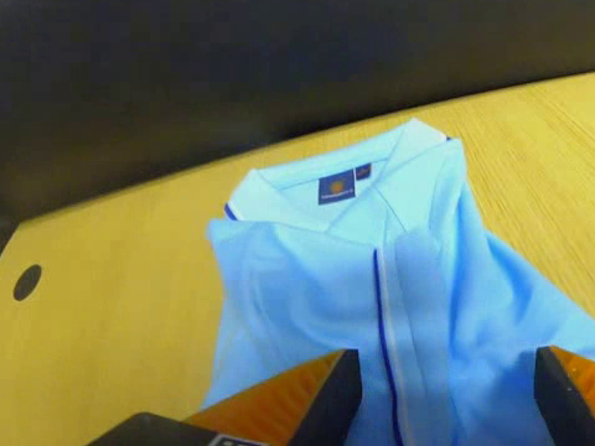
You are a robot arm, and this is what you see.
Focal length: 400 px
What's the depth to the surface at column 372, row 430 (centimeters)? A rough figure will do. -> 14
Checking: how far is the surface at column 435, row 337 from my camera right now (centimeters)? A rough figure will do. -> 16
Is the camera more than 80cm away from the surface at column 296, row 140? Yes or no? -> No
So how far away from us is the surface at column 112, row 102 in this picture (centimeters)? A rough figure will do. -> 30
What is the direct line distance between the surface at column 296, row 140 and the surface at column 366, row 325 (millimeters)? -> 218
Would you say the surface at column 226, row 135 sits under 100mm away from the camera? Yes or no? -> No
